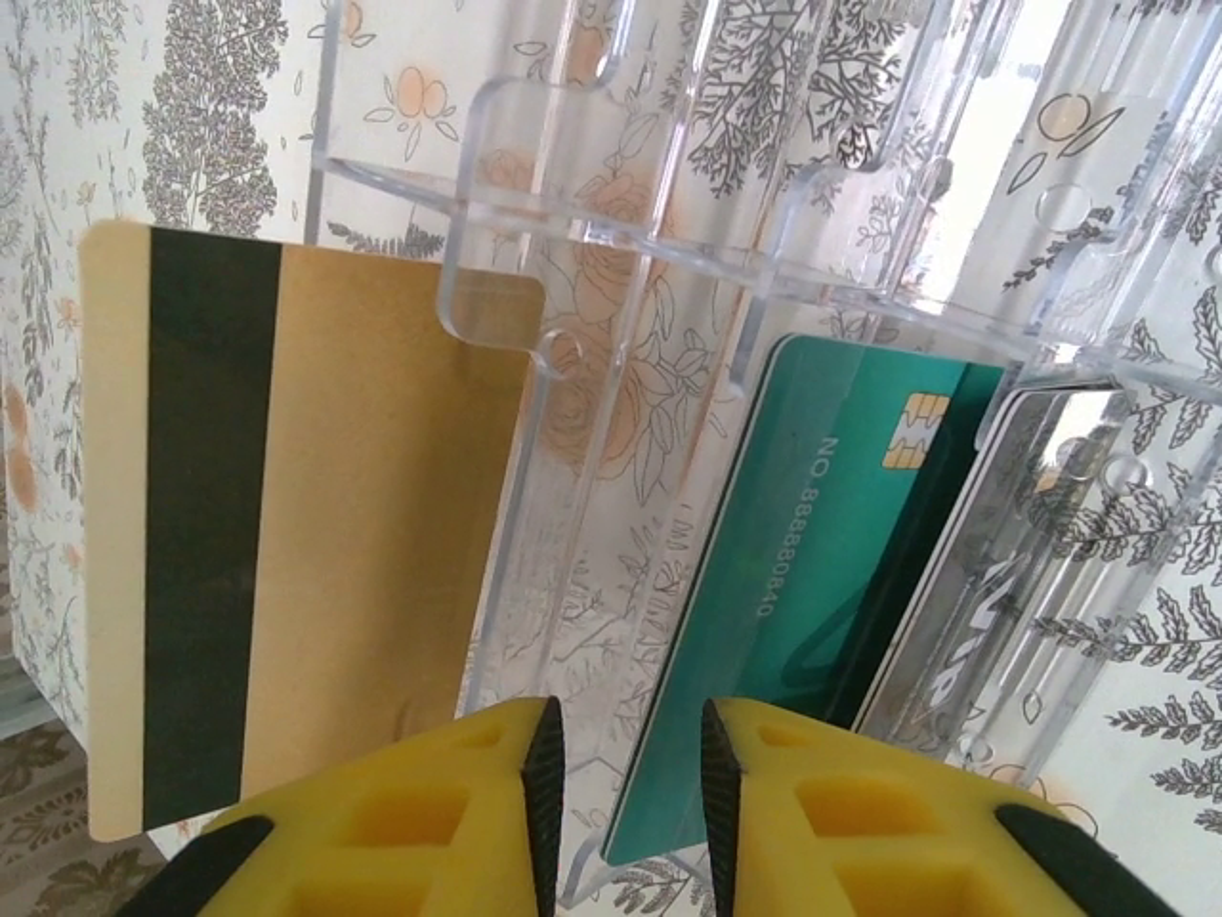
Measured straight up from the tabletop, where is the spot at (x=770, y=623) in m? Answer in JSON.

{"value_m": 0.06}

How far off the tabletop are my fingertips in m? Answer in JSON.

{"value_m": 0.08}

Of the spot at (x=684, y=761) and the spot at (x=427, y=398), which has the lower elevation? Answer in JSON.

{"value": "spot at (x=684, y=761)"}

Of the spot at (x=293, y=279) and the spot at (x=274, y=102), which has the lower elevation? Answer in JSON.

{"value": "spot at (x=274, y=102)"}

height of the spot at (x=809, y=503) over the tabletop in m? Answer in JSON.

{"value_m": 0.06}

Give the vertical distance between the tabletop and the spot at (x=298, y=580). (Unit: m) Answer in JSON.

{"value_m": 0.10}

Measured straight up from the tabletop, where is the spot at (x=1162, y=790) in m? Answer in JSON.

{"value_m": 0.00}

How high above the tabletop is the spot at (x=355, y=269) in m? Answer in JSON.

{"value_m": 0.09}

